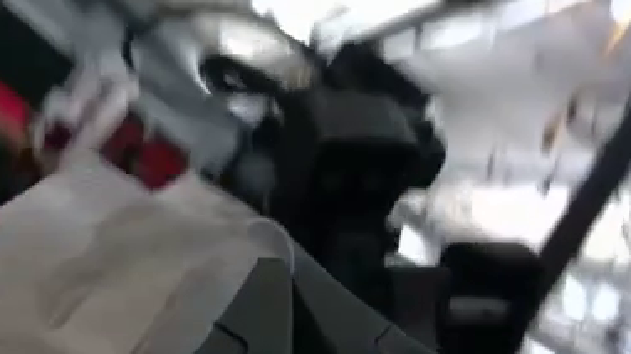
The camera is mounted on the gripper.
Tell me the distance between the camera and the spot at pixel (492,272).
The spot at pixel (492,272) sits about 0.254 m away.

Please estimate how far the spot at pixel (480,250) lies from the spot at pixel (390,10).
Best guess: 2.398 m.

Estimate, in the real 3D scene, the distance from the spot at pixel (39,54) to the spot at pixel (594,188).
approx 4.058 m

